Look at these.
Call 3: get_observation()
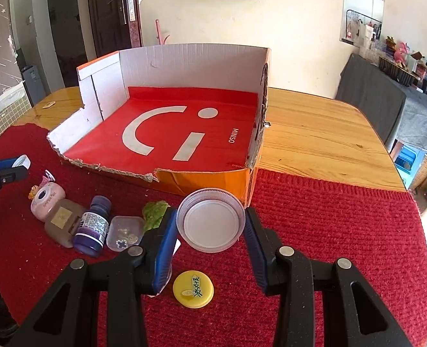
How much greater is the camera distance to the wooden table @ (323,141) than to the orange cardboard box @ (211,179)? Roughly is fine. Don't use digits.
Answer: Five inches.
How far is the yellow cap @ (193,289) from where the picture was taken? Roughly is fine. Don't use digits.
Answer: Five inches.
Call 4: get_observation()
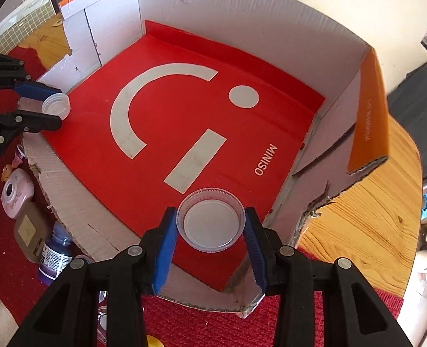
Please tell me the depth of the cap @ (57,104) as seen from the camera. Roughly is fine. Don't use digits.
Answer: Six inches.
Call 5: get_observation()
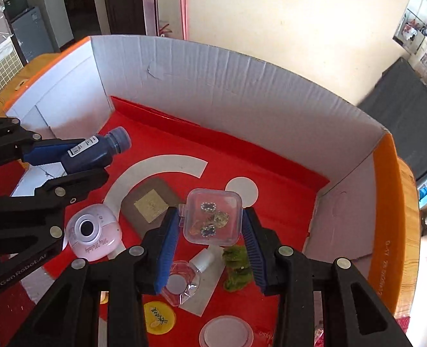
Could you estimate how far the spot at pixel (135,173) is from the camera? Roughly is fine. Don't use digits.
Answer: Seven inches.
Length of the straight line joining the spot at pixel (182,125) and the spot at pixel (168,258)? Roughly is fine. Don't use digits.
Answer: Five inches.
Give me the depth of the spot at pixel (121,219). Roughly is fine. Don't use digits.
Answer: Six inches.
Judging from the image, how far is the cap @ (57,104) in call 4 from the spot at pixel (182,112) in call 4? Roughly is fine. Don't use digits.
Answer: Five inches.
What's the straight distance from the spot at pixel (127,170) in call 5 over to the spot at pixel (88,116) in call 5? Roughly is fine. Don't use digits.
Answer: Three inches.
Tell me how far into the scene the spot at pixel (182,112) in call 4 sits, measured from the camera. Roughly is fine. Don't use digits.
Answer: Seven inches.
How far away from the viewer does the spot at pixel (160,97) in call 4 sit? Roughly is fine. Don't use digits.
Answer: Seven inches.
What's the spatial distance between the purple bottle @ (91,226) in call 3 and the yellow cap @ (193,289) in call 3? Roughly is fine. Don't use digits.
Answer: Four inches.
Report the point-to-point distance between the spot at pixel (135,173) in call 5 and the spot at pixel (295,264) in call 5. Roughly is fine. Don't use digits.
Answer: Six inches.
